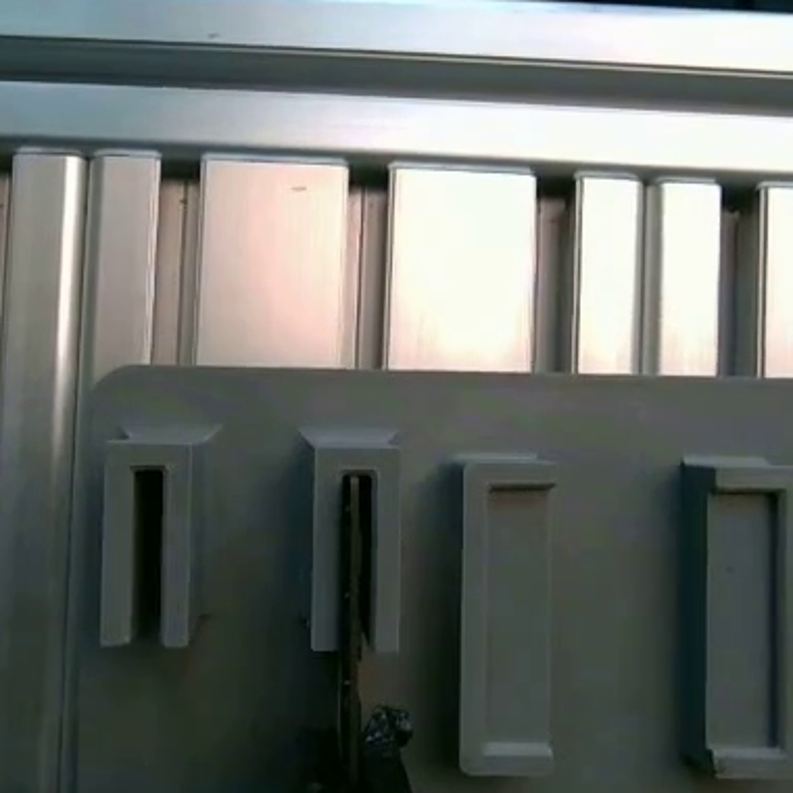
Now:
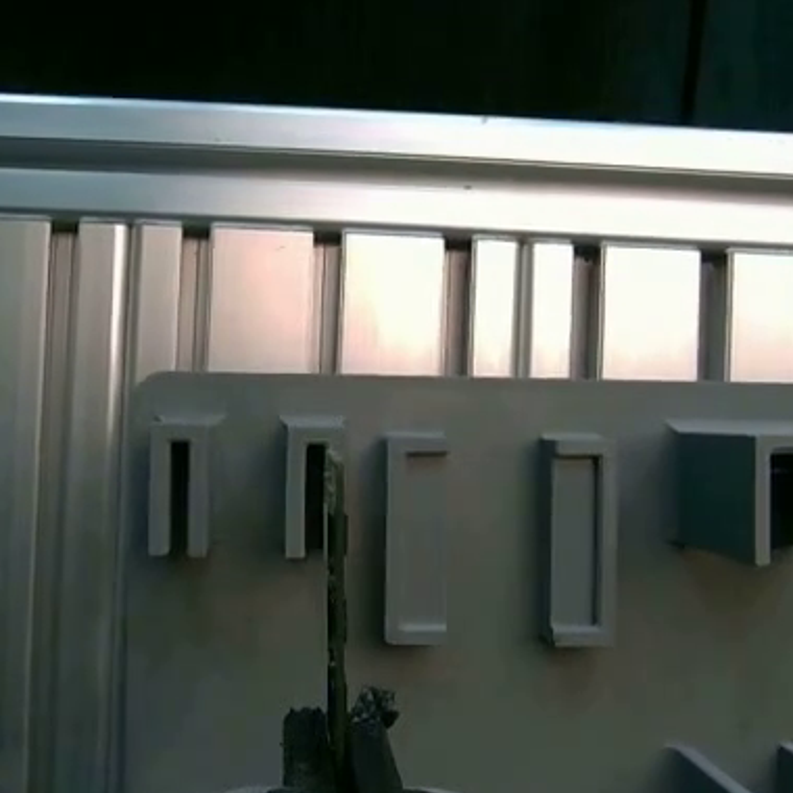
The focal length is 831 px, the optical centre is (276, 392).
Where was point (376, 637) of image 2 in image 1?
[448, 764]
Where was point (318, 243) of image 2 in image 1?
[355, 184]
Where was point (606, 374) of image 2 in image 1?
[770, 372]
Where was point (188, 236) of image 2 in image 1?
[171, 174]
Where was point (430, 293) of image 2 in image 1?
[517, 254]
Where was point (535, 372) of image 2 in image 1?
[667, 368]
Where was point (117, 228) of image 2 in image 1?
[69, 162]
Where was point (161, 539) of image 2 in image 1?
[120, 619]
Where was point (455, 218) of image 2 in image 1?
[552, 147]
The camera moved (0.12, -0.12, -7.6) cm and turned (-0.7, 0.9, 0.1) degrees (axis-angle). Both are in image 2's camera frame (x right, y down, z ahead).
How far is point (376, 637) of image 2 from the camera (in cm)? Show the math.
In image 1: (448, 764)
Lens distortion: small
Without the rotation = (448, 764) rotated by (0.7, -0.9, -0.1) degrees = (434, 750)
Parallax in y = 750 - 637 = 113 px
Pixels from centre = 750 - 392 = 358 px
Depth = (focal length * move down - pixels from centre * move ahead) / parallax = (831 * (-0.12) - 358 * (-7.6)) / 113 = (-99.72 - (-2720.8)) / 113 = 2621.08 / 113 = 23.2 cm
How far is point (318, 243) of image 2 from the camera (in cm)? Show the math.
In image 1: (355, 184)
Lens distortion: small
Without the rotation = (355, 184) rotated by (0.7, -0.9, -0.1) degrees = (342, 173)
Parallax in y = 173 - 243 = -70 px
Pixels from centre = 173 - 392 = -219 px
Depth = (focal length * move down - pixels from centre * move ahead) / parallax = (831 * (-0.12) - (-219) * (-7.6)) / (-70) = (-99.72 - 1664.4) / (-70) = -1764.12 / (-70) = 25.2 cm
